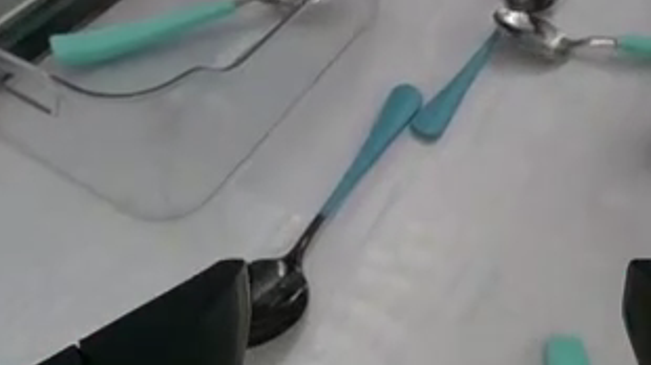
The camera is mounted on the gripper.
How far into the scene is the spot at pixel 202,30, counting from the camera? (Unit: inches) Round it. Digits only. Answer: 17
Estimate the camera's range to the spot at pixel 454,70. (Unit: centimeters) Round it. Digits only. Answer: 43
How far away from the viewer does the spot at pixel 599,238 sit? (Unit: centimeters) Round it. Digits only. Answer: 36
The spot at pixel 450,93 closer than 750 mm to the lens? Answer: yep
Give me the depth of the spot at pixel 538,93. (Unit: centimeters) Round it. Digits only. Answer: 42
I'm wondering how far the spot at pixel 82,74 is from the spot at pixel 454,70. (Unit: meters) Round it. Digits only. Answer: 0.23
